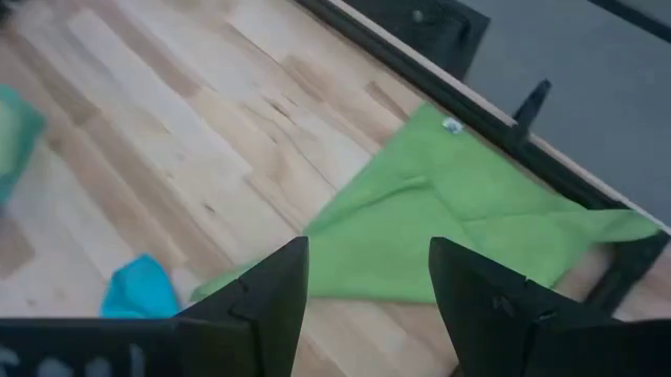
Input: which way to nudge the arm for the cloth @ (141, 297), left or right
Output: Going by the photo, left.
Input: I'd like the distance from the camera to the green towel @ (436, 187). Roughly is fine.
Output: Close to 16 inches.
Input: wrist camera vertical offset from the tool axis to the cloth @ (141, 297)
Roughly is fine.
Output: Estimate: 8 inches down.
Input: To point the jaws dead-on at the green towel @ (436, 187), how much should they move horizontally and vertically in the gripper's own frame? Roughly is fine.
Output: It's 4 inches to the right and 3 inches down in the gripper's frame.
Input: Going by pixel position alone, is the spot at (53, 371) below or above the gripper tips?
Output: In the picture, the spot at (53, 371) is below the gripper tips.
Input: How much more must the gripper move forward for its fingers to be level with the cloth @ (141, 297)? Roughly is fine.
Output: The cloth @ (141, 297): 9 inches.
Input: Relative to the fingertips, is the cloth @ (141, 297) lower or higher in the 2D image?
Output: In the 2D image, the cloth @ (141, 297) appears lower than the fingertips.
